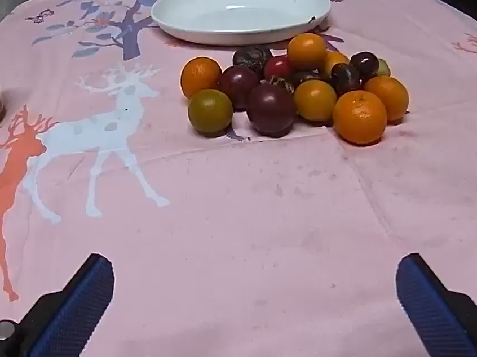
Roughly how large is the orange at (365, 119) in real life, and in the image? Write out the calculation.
True size ≈ 4.5 cm
Edges: (334, 109), (386, 126)
Size in pixels = √((386 - 334)² + (126 - 109)²) = 55 px
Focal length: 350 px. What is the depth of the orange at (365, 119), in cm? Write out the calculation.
Depth = focal length · true size / size in pixels = 350 · 4.5 / 55 = 28.6 cm
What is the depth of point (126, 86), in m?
0.36
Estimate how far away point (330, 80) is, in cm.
31.5
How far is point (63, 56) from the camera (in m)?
0.43
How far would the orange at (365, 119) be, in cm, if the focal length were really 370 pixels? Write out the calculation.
Depth = focal length · true size / size in pixels = 370 · 4.5 / 55 = 30.3 cm
